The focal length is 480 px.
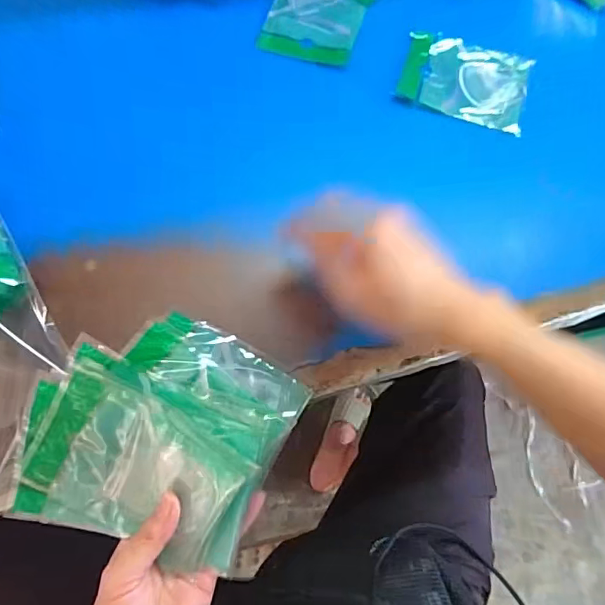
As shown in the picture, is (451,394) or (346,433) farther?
(346,433)

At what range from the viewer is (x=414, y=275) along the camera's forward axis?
325 millimetres

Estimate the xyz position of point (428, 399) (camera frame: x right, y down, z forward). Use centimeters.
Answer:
(16.9, 13.0, 64.3)

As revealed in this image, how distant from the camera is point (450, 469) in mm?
582

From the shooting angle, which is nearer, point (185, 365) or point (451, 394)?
point (185, 365)

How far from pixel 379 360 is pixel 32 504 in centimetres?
28.9

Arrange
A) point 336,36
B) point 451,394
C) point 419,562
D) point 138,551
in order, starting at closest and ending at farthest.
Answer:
point 138,551, point 419,562, point 336,36, point 451,394

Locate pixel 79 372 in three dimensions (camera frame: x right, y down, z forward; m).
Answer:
(-0.149, 0.047, 0.323)

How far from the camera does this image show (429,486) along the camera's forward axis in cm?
56.6

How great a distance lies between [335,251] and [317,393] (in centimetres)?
13.3

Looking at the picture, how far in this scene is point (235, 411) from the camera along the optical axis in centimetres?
35.4

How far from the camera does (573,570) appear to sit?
101.3 centimetres

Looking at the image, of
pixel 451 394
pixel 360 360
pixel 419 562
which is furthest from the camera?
pixel 451 394

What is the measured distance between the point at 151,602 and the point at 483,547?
0.393 metres

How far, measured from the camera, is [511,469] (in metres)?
1.071

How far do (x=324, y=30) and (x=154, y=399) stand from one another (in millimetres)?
432

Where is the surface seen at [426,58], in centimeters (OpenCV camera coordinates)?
(13.3, -26.1, 51.7)

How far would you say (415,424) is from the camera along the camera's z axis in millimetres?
622

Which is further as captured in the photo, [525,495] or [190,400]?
[525,495]

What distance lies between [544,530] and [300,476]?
1.784ft

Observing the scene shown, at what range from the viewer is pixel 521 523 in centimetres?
104.4

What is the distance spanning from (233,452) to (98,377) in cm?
10.5

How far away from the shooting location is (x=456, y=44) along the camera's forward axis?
1.732 feet
